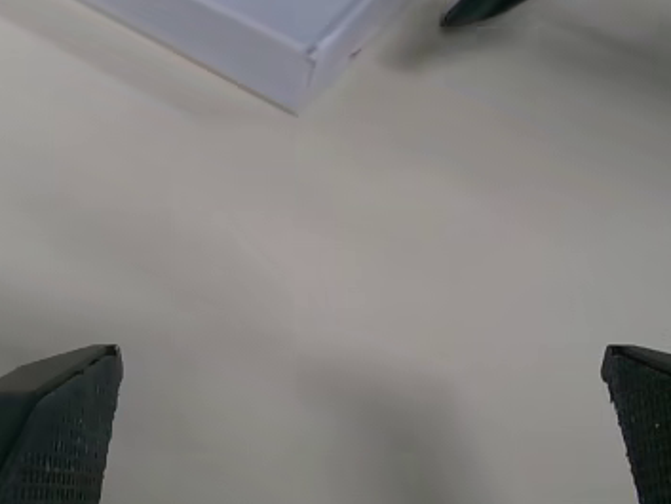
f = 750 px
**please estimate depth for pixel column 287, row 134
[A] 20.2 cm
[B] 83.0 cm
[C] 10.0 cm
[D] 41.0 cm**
A

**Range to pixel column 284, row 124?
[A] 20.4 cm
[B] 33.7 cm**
A

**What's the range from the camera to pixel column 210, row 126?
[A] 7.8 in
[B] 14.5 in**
A

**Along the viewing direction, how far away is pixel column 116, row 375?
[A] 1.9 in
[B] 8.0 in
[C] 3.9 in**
C

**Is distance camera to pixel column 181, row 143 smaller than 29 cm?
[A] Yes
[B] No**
A

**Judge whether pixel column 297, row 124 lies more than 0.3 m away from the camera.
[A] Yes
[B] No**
B

